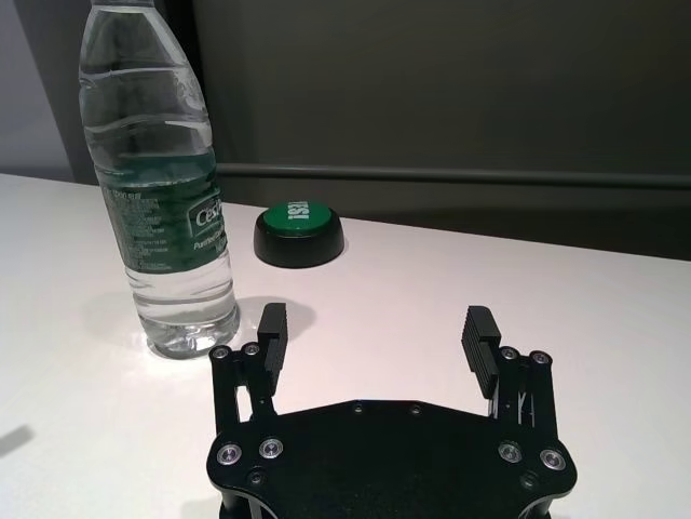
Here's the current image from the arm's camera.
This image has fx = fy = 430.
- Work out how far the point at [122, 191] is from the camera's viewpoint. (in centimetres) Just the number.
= 21.6
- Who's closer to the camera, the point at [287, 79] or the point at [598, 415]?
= point at [598, 415]
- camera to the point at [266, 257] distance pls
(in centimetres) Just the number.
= 38.8
